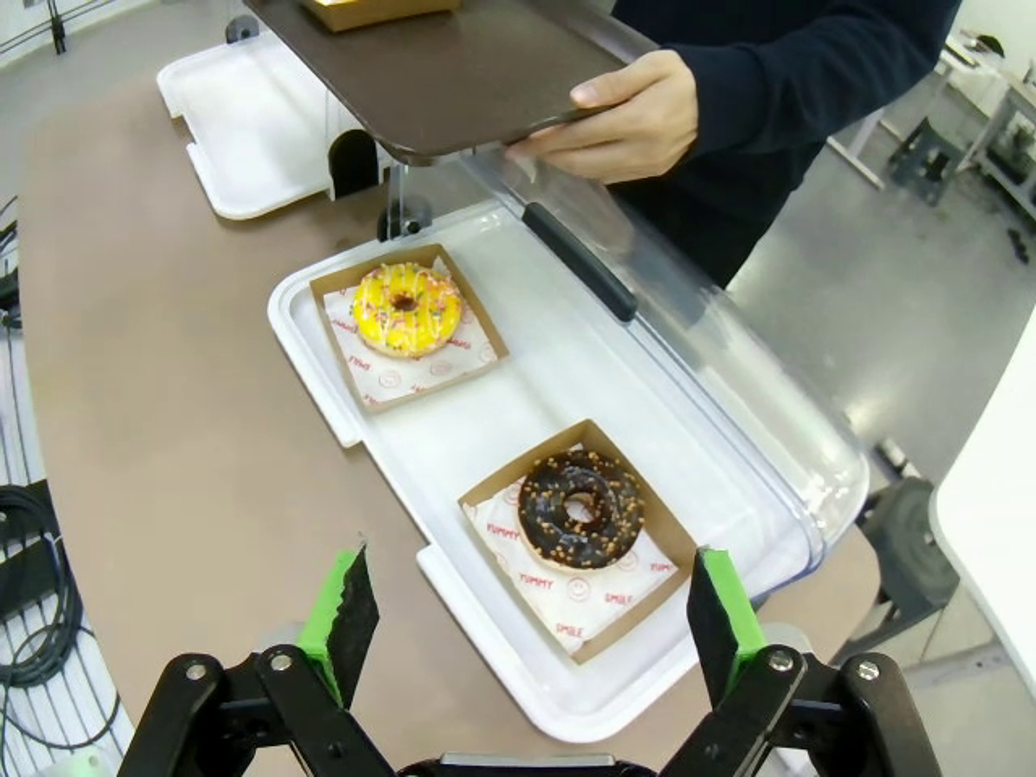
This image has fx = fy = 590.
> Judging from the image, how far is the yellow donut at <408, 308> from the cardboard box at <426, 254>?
~6.7 cm
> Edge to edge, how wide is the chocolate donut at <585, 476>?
~9.2 cm
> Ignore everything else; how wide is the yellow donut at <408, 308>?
~9.4 cm
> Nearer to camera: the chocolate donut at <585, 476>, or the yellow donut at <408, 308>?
The chocolate donut
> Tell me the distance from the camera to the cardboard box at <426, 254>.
~53.4 cm
